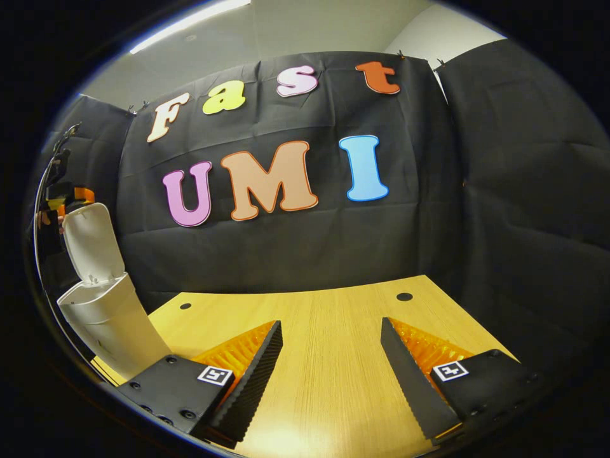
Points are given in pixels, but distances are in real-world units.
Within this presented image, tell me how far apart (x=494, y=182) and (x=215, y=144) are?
1230 mm

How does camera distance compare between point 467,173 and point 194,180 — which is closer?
point 467,173

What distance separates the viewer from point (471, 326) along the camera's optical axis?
371 millimetres

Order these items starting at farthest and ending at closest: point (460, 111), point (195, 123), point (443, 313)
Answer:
point (195, 123), point (460, 111), point (443, 313)

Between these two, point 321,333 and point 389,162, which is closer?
point 321,333

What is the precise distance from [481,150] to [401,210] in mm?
495

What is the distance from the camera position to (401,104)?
73.5 cm

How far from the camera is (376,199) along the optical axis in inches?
31.62

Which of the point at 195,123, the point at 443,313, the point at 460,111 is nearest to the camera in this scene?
the point at 443,313

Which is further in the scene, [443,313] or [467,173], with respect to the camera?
[467,173]

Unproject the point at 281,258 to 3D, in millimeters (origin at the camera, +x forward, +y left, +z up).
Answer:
(877, 99, -139)

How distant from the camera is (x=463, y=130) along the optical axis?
65.3 centimetres

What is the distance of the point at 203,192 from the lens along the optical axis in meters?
0.882

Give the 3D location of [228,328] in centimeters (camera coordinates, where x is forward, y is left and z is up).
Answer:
(56.7, 25.4, -35.0)

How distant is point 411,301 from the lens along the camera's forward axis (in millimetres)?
604

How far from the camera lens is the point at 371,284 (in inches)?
33.51

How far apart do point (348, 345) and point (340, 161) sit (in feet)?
2.437

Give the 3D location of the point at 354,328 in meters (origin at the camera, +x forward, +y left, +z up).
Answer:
(0.517, -0.136, -0.315)

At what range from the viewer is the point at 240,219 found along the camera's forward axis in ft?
2.883

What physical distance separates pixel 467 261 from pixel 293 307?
80.7 centimetres

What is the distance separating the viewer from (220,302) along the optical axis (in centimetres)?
77.6

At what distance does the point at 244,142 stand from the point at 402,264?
927 mm

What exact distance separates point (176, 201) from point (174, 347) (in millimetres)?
763
